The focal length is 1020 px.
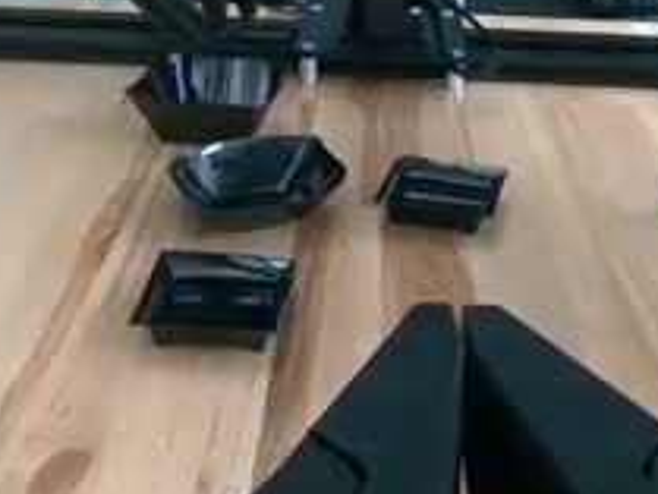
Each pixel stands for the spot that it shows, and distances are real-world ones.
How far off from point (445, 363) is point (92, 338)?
1.175ft

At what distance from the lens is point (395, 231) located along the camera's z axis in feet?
1.708

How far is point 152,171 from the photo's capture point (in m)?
0.579

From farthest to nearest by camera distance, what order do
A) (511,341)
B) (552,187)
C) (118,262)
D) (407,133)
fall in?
(407,133)
(552,187)
(118,262)
(511,341)

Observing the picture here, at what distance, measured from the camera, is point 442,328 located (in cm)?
9.7

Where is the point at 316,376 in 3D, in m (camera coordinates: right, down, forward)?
(-0.004, 0.050, 0.409)

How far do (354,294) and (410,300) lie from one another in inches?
1.02

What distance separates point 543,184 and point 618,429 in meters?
0.514

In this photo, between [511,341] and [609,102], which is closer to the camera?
[511,341]

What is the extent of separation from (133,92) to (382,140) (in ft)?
0.510

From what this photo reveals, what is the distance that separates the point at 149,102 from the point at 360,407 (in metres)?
0.560

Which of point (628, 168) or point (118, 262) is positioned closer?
point (118, 262)

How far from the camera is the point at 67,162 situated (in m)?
0.585

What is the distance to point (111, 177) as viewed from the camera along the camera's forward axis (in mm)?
569

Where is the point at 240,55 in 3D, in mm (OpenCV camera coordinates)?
(-63, -139, 731)

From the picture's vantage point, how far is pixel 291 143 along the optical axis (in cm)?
54.2

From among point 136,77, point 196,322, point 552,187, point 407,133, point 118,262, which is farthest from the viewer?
point 136,77

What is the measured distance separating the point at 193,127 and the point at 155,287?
0.190 m

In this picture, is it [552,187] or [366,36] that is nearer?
[552,187]

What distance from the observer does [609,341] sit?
17.17 inches

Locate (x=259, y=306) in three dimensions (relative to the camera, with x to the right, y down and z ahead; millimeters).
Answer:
(-28, 24, 428)

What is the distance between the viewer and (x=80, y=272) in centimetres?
47.7

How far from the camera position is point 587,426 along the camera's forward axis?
0.247 ft
